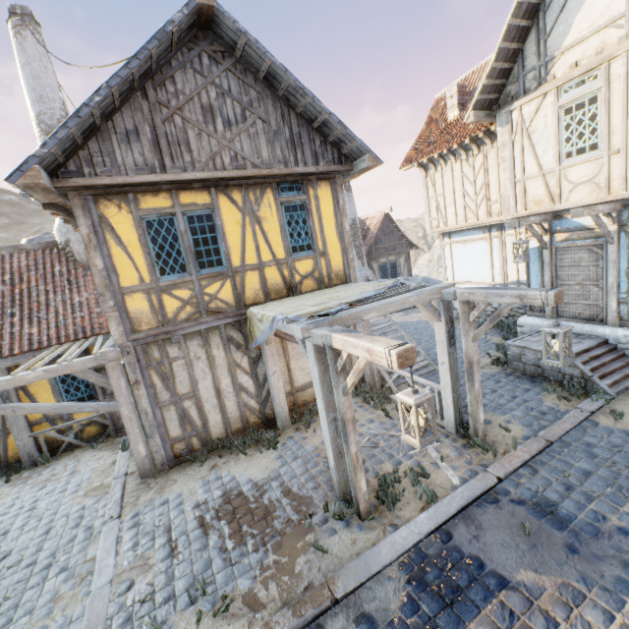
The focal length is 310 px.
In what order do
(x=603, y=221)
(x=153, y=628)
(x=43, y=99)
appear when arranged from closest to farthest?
(x=153, y=628), (x=603, y=221), (x=43, y=99)

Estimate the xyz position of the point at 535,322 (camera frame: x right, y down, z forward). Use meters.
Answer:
(6.57, 0.25, 9.36)

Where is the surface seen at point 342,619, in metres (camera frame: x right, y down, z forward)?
(0.32, 3.44, 3.54)

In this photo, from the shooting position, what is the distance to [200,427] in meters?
7.18

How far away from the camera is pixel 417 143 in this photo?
13.9 metres

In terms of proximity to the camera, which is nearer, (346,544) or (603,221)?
(346,544)

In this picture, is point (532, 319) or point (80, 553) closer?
point (80, 553)

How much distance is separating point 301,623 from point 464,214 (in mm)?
12774

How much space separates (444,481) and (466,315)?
9.16 feet

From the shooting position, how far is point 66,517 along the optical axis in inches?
236

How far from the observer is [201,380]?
7098mm

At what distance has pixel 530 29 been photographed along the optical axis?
7961 millimetres

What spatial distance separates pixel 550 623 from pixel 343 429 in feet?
9.20

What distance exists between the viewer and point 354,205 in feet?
66.1

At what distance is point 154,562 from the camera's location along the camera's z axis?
15.4 ft

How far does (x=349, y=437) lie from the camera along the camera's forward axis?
4.49 metres

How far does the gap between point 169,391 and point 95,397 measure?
365 centimetres

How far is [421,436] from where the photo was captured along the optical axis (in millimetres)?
3254

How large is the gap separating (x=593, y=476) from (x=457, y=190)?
10.5 meters

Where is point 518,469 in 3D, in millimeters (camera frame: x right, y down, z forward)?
(3366, 2555, 5191)

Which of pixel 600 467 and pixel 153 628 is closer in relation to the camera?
pixel 153 628

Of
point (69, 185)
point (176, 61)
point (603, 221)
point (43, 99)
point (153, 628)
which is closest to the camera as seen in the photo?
point (153, 628)

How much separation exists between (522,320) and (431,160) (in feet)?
24.0
